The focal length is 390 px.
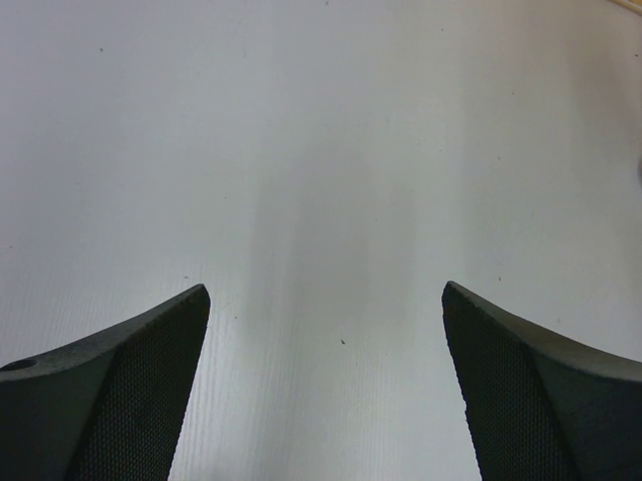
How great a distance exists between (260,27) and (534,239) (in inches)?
15.07

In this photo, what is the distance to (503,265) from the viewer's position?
1.402 feet

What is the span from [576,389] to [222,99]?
402mm

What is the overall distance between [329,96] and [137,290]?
0.901 feet

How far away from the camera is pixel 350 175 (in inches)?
16.20

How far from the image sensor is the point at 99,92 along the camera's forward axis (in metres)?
0.378

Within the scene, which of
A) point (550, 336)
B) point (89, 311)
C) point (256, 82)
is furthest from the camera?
point (256, 82)

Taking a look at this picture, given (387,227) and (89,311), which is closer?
(89,311)

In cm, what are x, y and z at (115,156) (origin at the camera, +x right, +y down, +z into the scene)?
(-20.1, -8.1, 37.1)

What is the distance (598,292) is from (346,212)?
0.306 m

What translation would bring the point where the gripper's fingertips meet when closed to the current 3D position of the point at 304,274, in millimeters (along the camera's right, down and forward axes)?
(-20, 13, 237)

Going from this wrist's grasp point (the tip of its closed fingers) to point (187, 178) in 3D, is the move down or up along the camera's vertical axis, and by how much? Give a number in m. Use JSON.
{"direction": "up", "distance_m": 0.080}

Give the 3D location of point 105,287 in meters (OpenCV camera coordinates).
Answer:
(-0.200, 0.041, 0.352)

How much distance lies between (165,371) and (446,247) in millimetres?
356

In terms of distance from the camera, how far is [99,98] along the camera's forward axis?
1.237 ft

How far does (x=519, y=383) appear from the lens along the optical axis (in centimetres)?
8.8

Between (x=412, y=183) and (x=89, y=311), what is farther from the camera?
(x=412, y=183)

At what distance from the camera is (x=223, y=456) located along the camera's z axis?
348 mm

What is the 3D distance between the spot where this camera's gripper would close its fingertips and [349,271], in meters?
0.247

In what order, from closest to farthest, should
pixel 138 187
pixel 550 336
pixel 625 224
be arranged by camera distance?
pixel 550 336, pixel 138 187, pixel 625 224

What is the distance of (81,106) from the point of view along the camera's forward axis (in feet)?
1.223

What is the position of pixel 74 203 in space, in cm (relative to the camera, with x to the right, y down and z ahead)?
(-23.2, -3.5, 35.8)

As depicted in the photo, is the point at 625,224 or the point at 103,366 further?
the point at 625,224

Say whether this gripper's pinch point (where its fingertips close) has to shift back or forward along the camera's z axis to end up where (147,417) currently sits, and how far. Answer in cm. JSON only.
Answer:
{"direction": "back", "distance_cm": 5.1}

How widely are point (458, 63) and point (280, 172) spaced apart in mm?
254

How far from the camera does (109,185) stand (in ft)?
1.201

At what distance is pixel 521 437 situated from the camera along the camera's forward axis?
87 mm
